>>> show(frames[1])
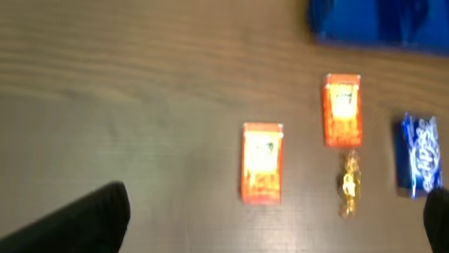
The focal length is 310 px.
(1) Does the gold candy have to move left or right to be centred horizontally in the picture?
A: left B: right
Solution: A
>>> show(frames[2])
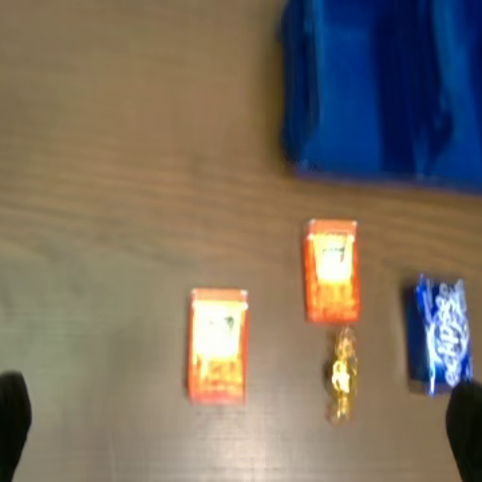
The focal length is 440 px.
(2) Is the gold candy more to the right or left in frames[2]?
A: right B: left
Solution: A
